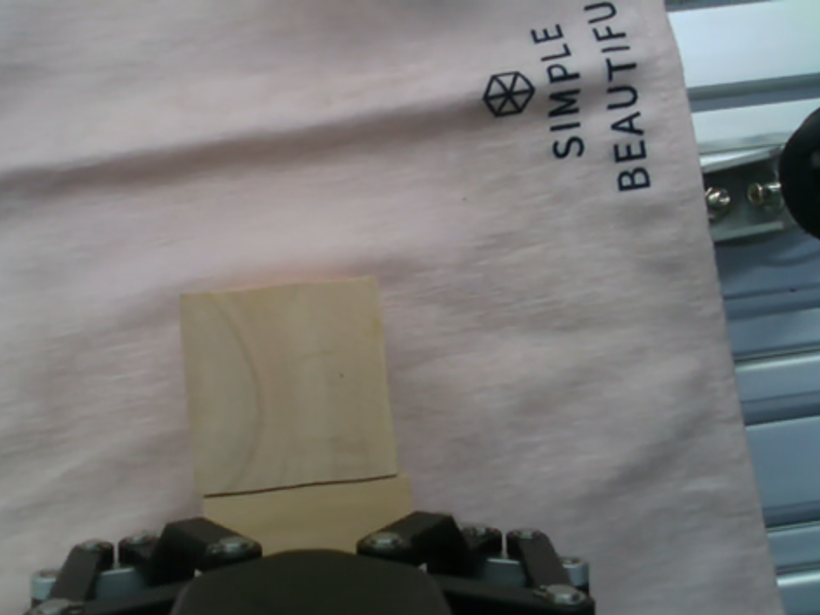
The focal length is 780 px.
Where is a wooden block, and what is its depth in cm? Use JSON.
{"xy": [285, 363], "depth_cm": 23.1}
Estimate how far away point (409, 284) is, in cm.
29.1
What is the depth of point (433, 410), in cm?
28.9
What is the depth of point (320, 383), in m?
0.23
